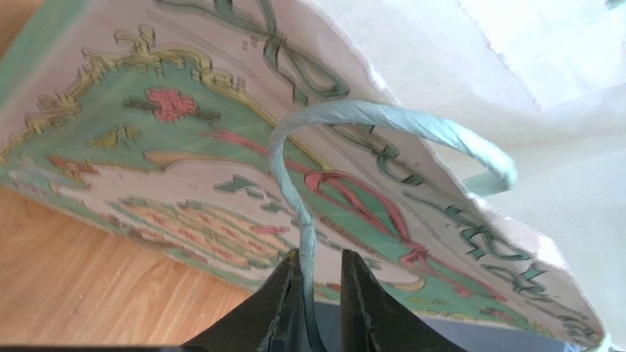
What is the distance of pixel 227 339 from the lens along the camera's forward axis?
7.9cm

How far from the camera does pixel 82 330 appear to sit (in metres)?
0.295

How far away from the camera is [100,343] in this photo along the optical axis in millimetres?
300

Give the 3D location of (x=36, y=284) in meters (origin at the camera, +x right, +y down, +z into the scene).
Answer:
(-0.161, 0.064, 0.282)

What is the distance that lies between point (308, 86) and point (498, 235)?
0.069m

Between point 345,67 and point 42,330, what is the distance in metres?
0.266

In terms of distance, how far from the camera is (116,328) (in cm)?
30.6

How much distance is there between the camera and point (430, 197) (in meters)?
0.133

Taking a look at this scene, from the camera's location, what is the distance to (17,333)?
273 millimetres

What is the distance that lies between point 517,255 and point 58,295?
26.4 cm

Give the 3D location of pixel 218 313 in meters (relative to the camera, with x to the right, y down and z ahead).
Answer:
(-0.070, 0.101, 0.352)

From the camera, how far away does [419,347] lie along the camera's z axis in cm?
7.4

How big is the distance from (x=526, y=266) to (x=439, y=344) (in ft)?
0.275

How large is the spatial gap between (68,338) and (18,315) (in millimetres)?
31

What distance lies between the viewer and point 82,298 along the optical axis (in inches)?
11.66

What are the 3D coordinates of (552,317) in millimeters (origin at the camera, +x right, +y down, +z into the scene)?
(89, 53, 173)

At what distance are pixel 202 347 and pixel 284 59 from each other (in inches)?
2.63

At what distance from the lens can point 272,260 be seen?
263 millimetres
